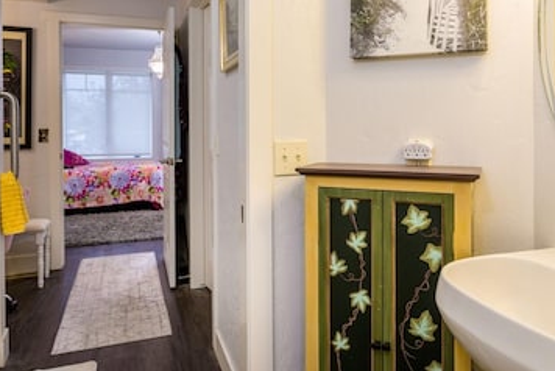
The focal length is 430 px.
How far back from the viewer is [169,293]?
331cm

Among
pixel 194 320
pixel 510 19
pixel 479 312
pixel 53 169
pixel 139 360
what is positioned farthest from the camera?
pixel 53 169

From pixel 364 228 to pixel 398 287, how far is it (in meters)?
0.18

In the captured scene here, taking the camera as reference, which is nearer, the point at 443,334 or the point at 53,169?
the point at 443,334

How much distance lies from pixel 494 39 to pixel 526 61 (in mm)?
108

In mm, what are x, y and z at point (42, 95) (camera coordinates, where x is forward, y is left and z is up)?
(3687, 1965, 776)

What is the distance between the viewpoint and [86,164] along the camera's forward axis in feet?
18.6

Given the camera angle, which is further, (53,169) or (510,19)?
(53,169)

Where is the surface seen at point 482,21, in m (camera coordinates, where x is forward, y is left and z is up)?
(1.17, -0.60, 0.48)

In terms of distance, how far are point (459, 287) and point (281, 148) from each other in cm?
70

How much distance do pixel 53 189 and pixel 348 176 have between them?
3283 millimetres

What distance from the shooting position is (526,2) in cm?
113

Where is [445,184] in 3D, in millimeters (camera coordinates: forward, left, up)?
(1102, -442, 5)

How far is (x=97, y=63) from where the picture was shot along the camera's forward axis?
23.5ft

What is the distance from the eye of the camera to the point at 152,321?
9.44 feet

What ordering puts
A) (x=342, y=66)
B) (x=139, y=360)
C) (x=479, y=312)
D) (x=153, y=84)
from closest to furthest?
(x=479, y=312) → (x=342, y=66) → (x=139, y=360) → (x=153, y=84)

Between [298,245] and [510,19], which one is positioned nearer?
[510,19]

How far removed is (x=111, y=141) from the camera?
7513 mm

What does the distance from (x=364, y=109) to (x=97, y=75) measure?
694 centimetres

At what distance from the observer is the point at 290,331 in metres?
1.53

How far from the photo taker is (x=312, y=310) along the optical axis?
1.34 metres

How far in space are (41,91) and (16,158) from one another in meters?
0.80

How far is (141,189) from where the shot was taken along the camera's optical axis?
5346 mm
